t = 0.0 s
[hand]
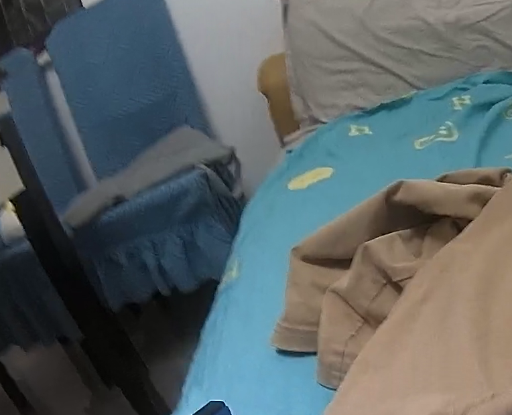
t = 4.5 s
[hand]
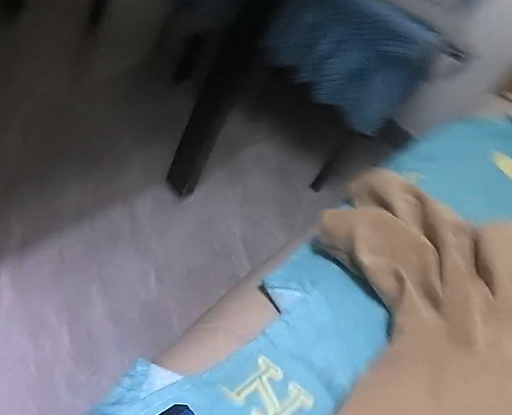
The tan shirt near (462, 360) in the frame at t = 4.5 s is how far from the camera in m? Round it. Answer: 0.3 meters from the camera.
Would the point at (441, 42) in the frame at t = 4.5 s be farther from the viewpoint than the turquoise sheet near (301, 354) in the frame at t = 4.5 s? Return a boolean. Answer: true
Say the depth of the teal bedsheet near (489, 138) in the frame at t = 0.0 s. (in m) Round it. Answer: The camera is 0.7 meters from the teal bedsheet near (489, 138) in the frame at t = 0.0 s.
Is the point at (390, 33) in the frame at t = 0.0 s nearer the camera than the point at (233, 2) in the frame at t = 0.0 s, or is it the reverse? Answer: the point at (390, 33) in the frame at t = 0.0 s
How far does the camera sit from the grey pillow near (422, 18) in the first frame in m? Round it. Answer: Close to 1.0 meters.
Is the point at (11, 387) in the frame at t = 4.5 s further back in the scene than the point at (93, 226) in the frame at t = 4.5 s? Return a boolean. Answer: false
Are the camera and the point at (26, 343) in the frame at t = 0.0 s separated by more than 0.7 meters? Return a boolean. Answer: true
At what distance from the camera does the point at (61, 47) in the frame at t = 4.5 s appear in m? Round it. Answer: Approximately 1.1 meters.
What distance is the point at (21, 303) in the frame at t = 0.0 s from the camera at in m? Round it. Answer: 1.1 meters.
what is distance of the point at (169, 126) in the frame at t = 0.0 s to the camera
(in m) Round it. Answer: 1.4 meters, roughly.
